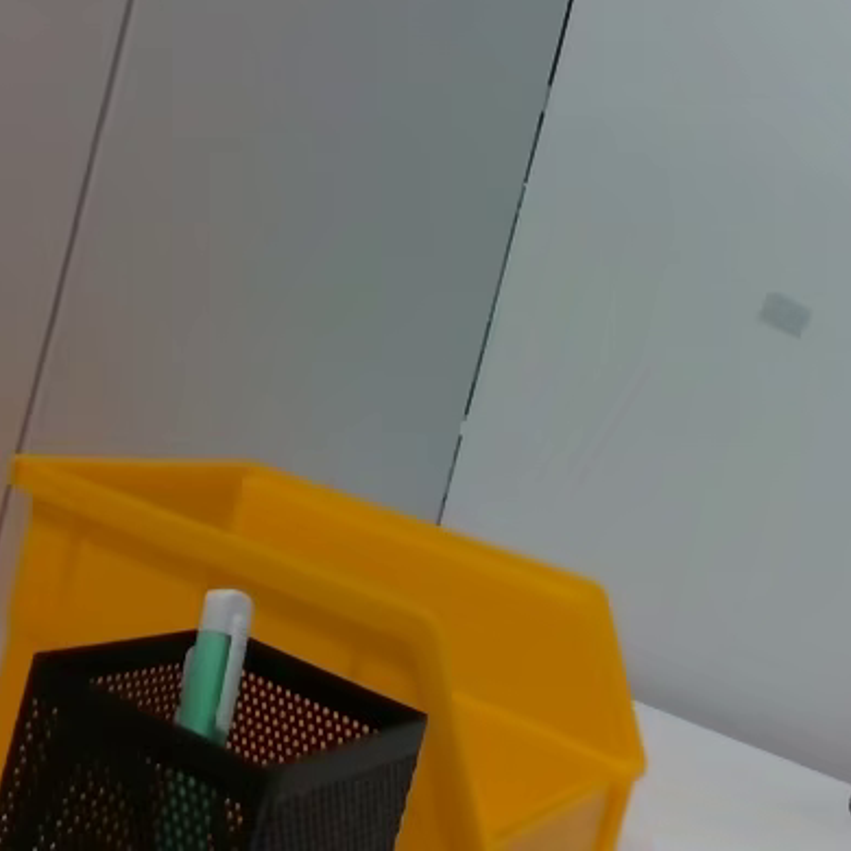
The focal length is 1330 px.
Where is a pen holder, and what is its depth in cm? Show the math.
Pixel: (315, 764)
Endpoints: (12, 741), (420, 741)
Size in the image = 420 - 12 = 408 px
Actual size ≈ 9.7 cm
Depth = focal length * actual size / size in the image = 1330 * 9.7 / 408 = 31.6 cm
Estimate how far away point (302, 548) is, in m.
0.579
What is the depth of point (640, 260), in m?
0.920
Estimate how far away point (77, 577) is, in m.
0.470
